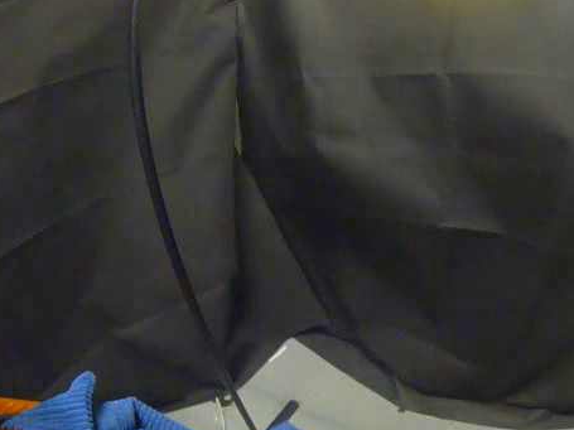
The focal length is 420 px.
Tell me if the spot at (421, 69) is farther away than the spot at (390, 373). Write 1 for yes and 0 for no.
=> 0
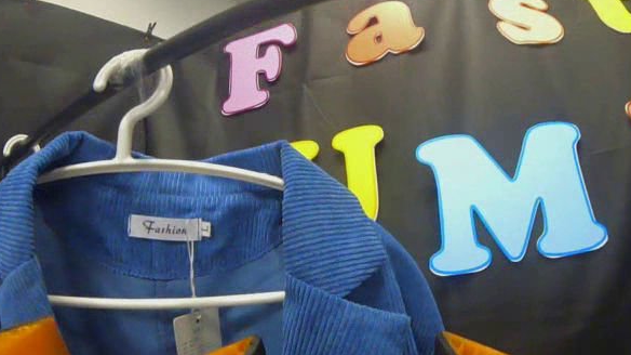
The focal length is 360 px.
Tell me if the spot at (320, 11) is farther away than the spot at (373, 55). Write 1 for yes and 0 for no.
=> 1
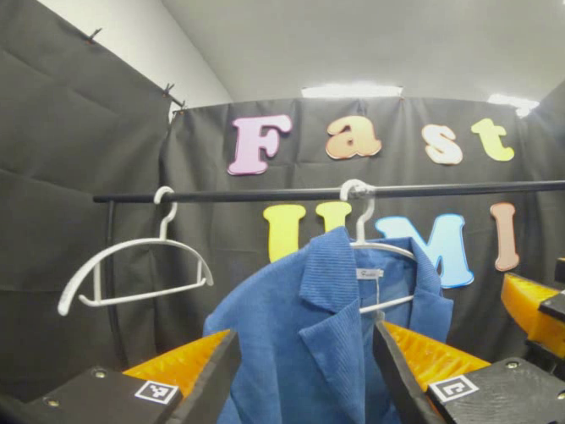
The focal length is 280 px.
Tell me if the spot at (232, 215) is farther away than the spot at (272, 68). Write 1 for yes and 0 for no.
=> 0
